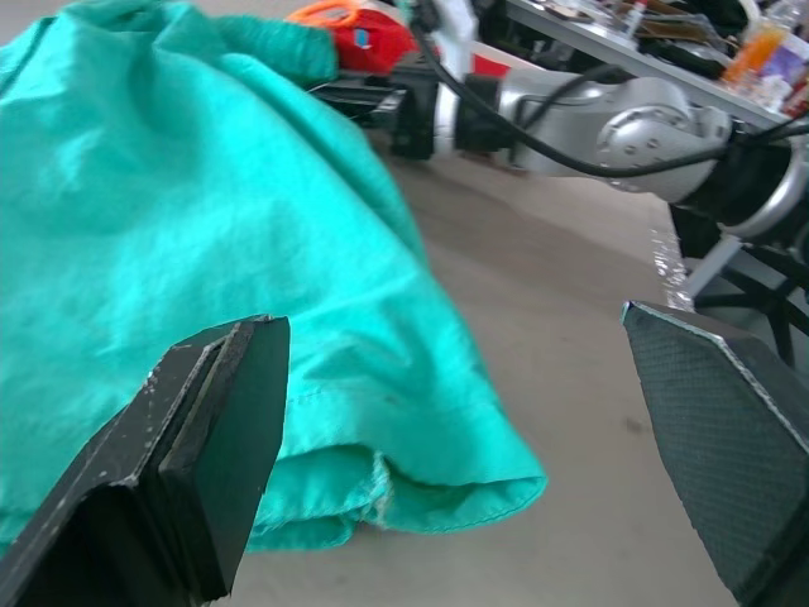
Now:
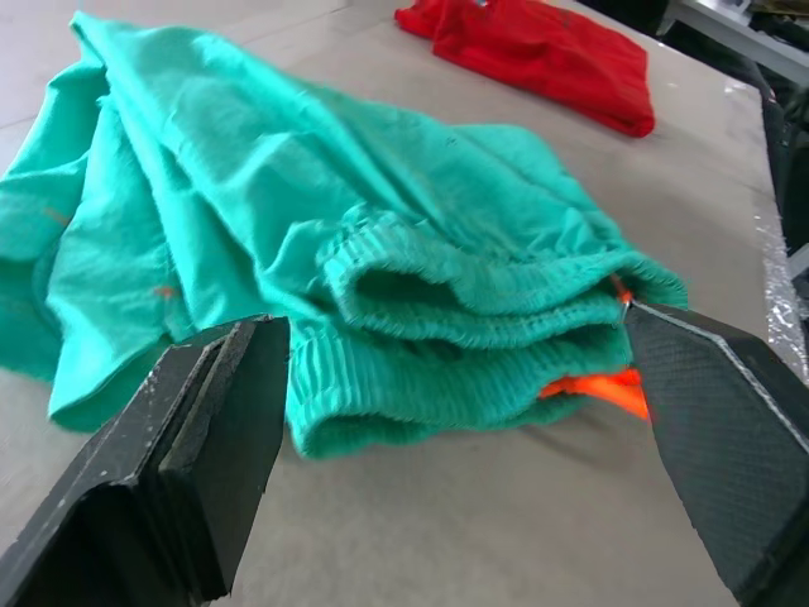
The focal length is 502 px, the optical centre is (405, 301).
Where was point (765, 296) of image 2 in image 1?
hidden
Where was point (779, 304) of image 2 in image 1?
hidden
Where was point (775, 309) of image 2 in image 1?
hidden
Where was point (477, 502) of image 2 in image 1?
out of view
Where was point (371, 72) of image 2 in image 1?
hidden
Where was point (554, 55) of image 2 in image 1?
hidden
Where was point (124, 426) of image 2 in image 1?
on the gripper
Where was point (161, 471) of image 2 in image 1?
on the gripper
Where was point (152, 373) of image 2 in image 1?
on the gripper
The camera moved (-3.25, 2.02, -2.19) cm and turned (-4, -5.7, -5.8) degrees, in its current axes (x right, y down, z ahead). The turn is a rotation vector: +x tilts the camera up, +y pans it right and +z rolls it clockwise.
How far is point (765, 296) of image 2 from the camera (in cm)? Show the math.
In image 1: hidden, so can't triangulate
Depth ≈ 29.6 cm
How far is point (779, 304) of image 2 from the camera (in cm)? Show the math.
In image 1: hidden, so can't triangulate
Depth ≈ 29.4 cm
